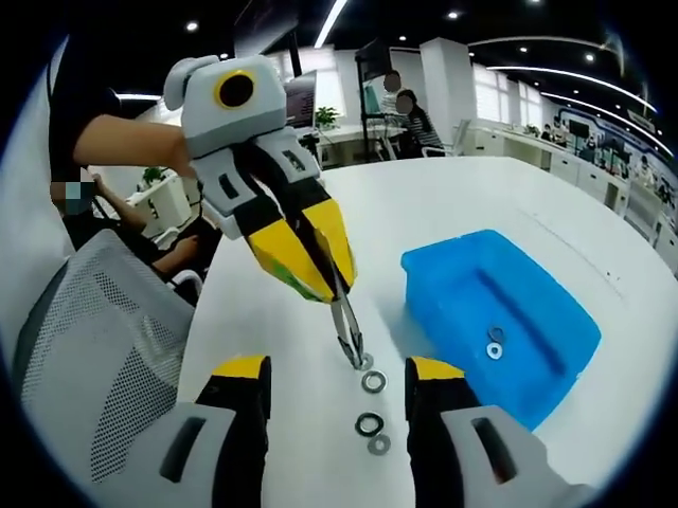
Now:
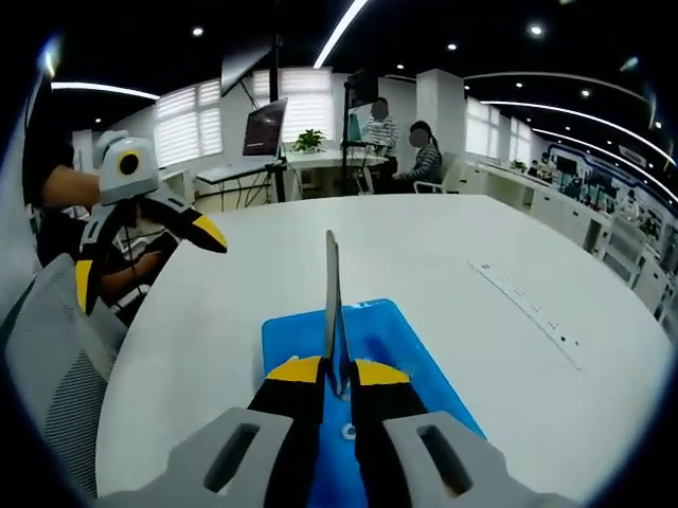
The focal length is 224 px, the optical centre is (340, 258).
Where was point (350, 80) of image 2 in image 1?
[360, 54]
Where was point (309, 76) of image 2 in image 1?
[313, 56]
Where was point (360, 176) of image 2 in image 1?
[380, 148]
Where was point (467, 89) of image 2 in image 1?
[472, 56]
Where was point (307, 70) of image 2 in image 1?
[310, 50]
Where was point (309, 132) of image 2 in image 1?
[322, 110]
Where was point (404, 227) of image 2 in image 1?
[455, 183]
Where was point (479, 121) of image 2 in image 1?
[487, 87]
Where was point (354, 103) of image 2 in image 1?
[367, 76]
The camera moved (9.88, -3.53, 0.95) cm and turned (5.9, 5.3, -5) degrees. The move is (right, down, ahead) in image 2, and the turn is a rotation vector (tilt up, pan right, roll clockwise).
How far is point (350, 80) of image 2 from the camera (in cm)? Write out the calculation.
Same point in image 1: (360, 54)
Lens distortion: too large to triangulate
Depth by eye ~ 150.6 cm
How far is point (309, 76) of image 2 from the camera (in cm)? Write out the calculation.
Same point in image 1: (313, 56)
Lens distortion: too large to triangulate
Depth by eye ~ 321.1 cm
